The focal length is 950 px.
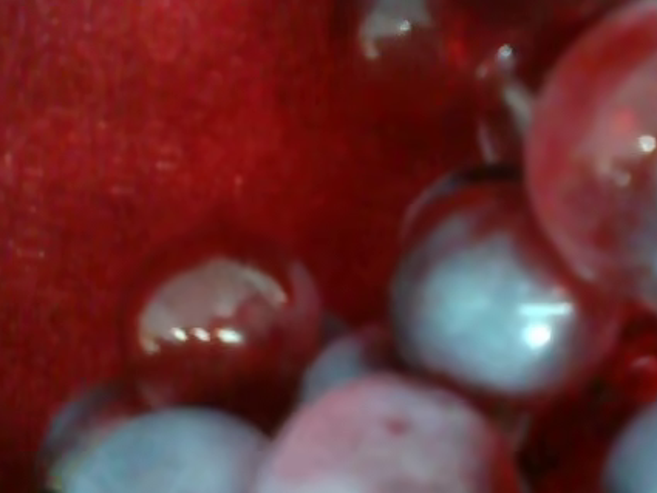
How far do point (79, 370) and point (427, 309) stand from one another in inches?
2.50

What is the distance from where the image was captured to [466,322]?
6.1 centimetres

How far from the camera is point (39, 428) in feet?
0.38

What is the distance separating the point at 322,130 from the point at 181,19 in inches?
0.73

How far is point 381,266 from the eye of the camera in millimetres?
112

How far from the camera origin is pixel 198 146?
0.10 metres

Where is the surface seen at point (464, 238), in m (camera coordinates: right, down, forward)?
(0.009, -0.001, 0.062)

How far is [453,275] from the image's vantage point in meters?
0.06

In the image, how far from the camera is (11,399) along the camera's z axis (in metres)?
0.12

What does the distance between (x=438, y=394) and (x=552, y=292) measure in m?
0.01

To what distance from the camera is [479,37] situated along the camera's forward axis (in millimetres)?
82

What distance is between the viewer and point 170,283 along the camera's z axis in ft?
0.28

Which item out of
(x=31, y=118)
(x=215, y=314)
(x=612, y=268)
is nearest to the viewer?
(x=612, y=268)

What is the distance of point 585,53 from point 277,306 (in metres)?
0.04

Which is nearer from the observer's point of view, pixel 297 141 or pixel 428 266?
pixel 428 266

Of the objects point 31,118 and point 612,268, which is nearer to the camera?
point 612,268

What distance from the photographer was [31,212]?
10.7cm

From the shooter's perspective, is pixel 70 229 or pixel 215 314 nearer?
pixel 215 314

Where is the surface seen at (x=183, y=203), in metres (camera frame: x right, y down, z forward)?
(-0.016, -0.005, 0.108)

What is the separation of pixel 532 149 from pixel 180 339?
38 millimetres

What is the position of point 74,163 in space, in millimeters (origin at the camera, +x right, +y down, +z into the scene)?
(-27, -9, 105)

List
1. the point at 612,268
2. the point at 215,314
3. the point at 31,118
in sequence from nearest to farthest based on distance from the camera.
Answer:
the point at 612,268 → the point at 215,314 → the point at 31,118
